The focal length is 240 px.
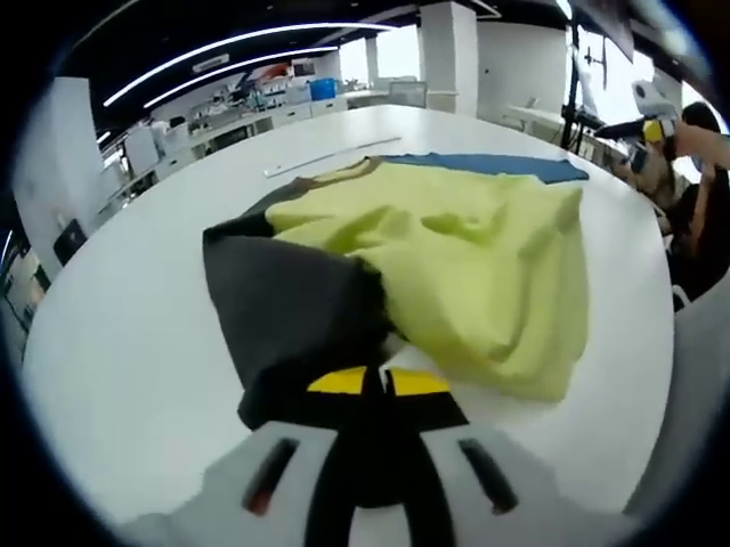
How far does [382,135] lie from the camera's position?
1.648ft

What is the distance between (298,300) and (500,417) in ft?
0.438

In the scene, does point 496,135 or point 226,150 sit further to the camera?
point 226,150

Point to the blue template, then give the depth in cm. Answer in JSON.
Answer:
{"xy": [502, 165], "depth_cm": 33.8}

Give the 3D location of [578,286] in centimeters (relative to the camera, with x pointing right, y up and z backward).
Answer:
(12.9, -1.2, -11.1)

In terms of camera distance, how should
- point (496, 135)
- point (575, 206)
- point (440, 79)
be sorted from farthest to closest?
point (440, 79)
point (496, 135)
point (575, 206)

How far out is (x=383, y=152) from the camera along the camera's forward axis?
0.400 meters

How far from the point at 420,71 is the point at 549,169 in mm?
5384

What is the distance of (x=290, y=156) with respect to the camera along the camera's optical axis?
0.447 metres

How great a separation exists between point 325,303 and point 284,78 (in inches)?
268.08

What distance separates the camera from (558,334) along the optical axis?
0.098 m

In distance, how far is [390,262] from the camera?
0.418ft

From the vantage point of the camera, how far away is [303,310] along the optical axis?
12.7 centimetres

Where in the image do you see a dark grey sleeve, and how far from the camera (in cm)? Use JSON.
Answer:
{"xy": [291, 308], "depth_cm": 13.1}

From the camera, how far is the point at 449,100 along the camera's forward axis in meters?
3.012

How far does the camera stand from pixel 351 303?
12.3cm

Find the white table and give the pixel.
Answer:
(137, 331)

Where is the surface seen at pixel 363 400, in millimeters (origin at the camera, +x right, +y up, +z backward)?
(-5, -53, -85)

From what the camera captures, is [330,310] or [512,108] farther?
[512,108]

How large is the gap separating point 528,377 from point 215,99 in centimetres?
662.7

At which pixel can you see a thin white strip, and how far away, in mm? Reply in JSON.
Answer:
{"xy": [331, 156], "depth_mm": 410}

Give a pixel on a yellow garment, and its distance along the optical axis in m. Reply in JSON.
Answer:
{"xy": [456, 256], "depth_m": 0.124}
